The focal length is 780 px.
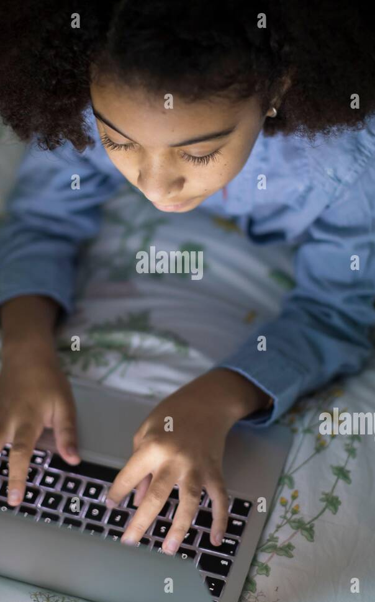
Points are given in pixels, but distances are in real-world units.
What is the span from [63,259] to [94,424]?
0.81ft

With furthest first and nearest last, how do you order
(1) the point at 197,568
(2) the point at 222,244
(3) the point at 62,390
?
(2) the point at 222,244, (3) the point at 62,390, (1) the point at 197,568

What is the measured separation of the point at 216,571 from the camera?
70cm

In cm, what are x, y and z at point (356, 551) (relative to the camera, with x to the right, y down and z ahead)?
(15, 22, 71)

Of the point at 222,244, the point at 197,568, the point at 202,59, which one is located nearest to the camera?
the point at 202,59

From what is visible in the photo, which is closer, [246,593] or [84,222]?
[246,593]

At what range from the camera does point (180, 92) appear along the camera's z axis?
0.57 metres

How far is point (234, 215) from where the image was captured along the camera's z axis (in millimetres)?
971

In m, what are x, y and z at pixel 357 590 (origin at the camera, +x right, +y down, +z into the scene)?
(0.15, 0.25, 0.68)

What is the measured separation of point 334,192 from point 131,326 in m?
0.28

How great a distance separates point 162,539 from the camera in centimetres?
70

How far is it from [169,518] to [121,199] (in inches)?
18.5

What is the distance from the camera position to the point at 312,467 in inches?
30.6

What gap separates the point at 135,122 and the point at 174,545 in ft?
1.18

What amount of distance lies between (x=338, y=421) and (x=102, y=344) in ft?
0.91

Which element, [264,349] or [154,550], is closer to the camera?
[154,550]

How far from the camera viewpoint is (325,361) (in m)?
0.86

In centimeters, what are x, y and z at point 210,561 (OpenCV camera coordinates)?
(2, 23, 70)

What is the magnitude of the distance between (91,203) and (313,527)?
1.57ft

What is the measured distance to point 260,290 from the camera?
3.14ft

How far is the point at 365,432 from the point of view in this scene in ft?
2.62

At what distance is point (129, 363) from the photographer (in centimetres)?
88

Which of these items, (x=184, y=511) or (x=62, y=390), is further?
(x=62, y=390)
